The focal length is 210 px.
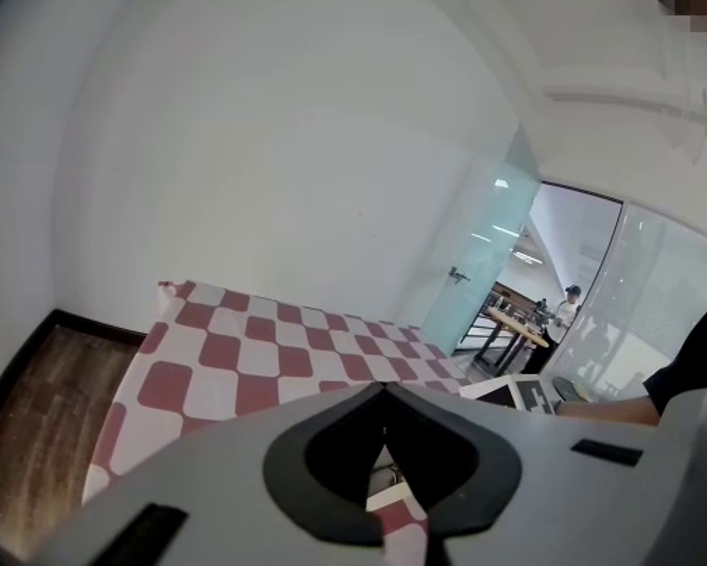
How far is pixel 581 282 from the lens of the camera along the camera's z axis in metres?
1.914

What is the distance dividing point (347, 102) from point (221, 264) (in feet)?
3.286

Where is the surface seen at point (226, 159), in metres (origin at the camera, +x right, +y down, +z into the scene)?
(-0.570, -0.530, 0.792)

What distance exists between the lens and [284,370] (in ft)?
1.223

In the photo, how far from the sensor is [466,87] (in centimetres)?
97.0

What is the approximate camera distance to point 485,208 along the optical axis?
4.727ft

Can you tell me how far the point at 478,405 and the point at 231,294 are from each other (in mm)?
578

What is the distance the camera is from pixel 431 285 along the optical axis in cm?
159.7

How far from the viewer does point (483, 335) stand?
3062 millimetres

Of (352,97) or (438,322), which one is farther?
(438,322)

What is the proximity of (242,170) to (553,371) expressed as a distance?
8.891 feet

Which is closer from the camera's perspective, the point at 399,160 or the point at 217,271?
the point at 217,271

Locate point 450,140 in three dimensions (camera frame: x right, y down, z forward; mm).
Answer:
(604, -935, 1122)

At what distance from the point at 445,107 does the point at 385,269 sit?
114.0 cm

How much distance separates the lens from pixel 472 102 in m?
1.033

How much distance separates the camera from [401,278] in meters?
1.465

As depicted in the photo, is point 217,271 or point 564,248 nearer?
point 217,271
